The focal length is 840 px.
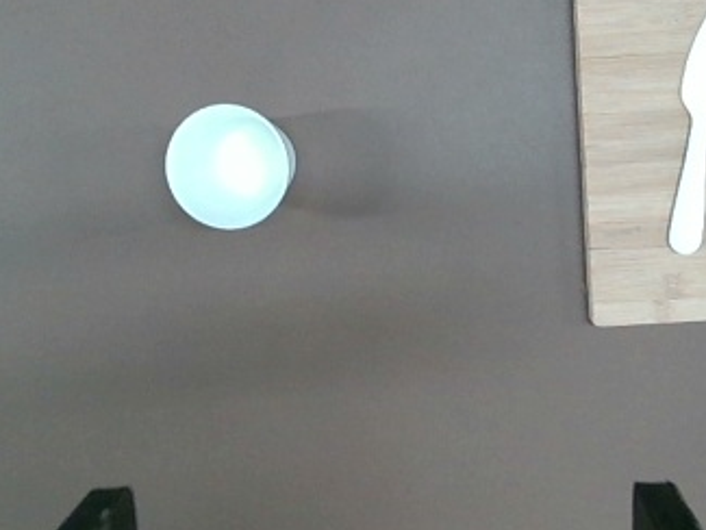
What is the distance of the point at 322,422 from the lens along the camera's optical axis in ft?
2.046

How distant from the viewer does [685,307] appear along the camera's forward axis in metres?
0.572

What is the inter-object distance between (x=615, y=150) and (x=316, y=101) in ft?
0.691

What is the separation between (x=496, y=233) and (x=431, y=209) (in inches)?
1.93

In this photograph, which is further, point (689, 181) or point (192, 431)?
point (192, 431)

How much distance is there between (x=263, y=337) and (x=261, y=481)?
106mm

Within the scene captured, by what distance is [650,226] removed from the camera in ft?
1.845

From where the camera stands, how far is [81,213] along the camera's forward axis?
2.035ft

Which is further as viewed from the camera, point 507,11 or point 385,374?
point 385,374

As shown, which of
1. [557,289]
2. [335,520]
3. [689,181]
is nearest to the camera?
[689,181]

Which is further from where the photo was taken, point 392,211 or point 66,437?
point 66,437

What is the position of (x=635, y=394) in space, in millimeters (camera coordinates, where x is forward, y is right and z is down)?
(593, 202, 93)

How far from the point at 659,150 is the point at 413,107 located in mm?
172

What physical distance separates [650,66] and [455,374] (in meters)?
0.255

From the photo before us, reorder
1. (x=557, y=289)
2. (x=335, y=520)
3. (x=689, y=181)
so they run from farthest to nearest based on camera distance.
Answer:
(x=335, y=520)
(x=557, y=289)
(x=689, y=181)

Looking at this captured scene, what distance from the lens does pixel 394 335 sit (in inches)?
23.91

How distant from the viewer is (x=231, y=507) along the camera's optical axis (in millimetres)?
641

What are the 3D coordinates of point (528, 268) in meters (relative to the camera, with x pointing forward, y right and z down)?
(0.588, 0.125, 0.002)

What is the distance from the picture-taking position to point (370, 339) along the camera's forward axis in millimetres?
610

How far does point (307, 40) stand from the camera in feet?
1.908

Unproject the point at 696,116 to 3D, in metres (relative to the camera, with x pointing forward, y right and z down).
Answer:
(0.544, 0.233, -0.100)

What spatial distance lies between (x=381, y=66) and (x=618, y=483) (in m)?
0.343

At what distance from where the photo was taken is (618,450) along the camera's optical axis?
601mm
